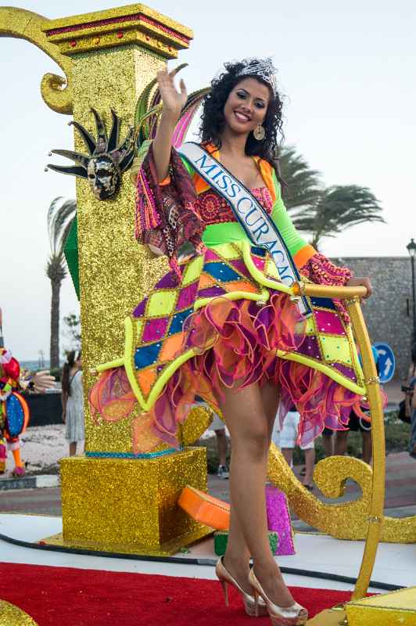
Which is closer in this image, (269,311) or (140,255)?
(269,311)

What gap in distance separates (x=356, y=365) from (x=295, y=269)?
0.42 metres

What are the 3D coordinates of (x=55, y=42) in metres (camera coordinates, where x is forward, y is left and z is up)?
(4.28, 0.81, 1.44)

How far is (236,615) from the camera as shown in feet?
9.31

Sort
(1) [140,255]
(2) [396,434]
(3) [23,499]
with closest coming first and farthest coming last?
(1) [140,255]
(3) [23,499]
(2) [396,434]

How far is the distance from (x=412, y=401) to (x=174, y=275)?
332cm

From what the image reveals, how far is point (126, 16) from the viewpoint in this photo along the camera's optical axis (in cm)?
404

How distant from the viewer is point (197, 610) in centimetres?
289

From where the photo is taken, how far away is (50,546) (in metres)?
3.97

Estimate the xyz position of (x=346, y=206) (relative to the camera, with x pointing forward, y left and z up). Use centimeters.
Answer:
(2322, -398, 306)

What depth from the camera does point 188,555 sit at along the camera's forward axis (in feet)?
12.2

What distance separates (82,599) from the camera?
3.06 meters

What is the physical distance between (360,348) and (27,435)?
12.7 meters

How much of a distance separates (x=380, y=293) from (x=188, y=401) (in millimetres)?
32274

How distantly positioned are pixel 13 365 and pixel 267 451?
244 inches

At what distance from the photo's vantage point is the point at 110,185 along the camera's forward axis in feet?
13.4

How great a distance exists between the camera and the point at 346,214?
77.6 feet

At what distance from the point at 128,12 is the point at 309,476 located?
16.3 ft

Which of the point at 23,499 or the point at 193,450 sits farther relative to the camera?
the point at 23,499

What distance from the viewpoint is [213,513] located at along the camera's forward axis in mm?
3879

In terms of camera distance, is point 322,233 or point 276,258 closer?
point 276,258

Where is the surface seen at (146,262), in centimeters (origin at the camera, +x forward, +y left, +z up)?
(409, 31, 26)

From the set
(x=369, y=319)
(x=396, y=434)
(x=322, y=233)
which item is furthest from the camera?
(x=369, y=319)
